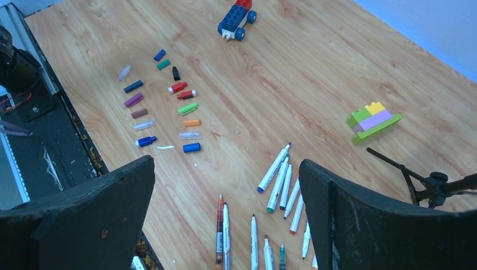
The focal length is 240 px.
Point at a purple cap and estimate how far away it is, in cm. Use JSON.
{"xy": [136, 98], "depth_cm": 50.9}
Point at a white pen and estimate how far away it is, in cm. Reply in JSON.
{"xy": [265, 181], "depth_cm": 42.6}
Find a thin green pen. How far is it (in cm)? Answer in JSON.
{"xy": [282, 248], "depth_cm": 38.5}
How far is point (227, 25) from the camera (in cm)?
54.3
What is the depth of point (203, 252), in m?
0.392
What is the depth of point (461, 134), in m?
0.459
